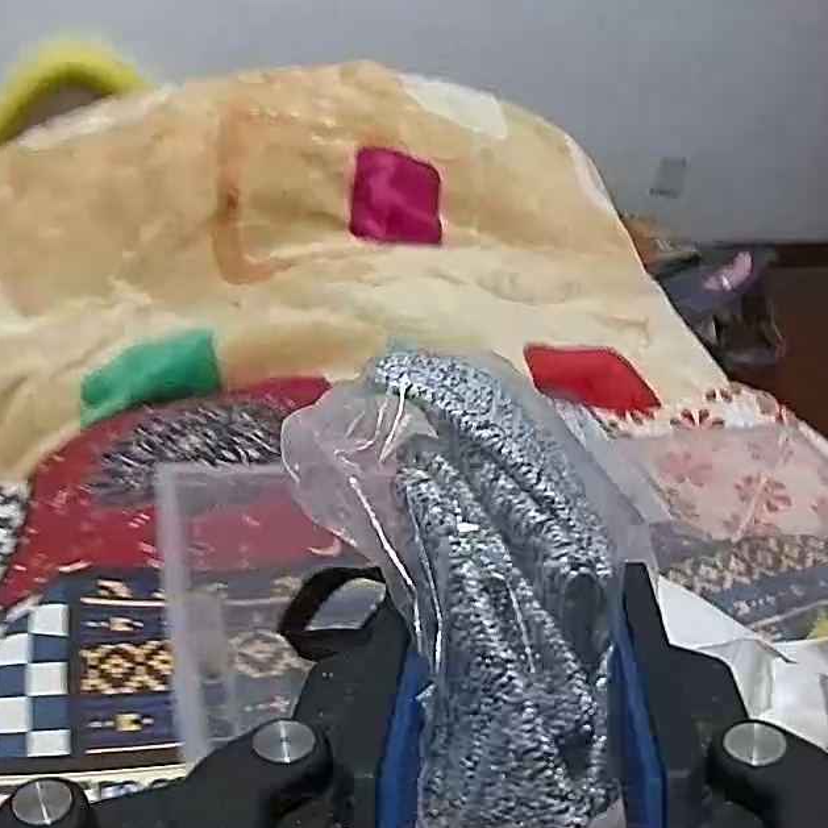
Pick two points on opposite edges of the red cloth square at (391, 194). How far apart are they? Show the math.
Real span ≈ 7.7 cm
Opposite edges: (352, 192), (439, 198)
Span in pixels = √((439 − 352)² + (198 − 192)²) = 87 px
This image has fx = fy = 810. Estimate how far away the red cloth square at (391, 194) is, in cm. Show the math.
Distance from the camera = focal length × real span ÷ span in pixels = 810 × 7.7 ÷ 87 = 71.7 cm
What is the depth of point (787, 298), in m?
2.013
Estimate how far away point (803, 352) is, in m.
1.791
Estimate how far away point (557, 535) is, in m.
0.112
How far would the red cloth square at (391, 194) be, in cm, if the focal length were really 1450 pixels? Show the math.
Distance from the camera = focal length × real span ÷ span in pixels = 1450 × 7.7 ÷ 87 = 128.3 cm
